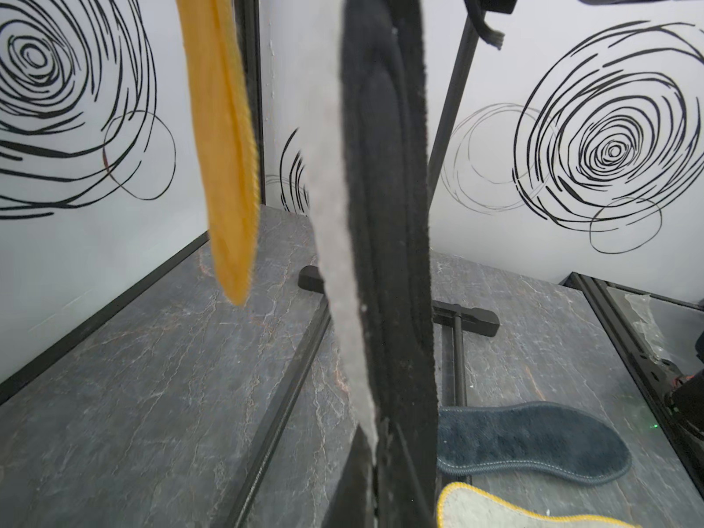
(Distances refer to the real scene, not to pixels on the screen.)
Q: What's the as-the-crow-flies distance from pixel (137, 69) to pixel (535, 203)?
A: Approximately 26.6 inches.
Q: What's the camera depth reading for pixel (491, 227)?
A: Pixel (491, 227) sits about 23.8 inches away.
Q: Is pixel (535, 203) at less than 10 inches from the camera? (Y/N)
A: N
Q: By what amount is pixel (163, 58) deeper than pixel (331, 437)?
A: Around 6.1 inches, I think.
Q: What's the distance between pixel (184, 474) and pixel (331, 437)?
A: approx 5.1 inches
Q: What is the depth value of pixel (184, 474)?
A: About 10.5 inches from the camera.
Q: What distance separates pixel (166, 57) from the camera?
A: Estimated at 18.2 inches.
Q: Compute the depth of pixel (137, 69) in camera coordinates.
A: Its depth is about 16.7 inches.
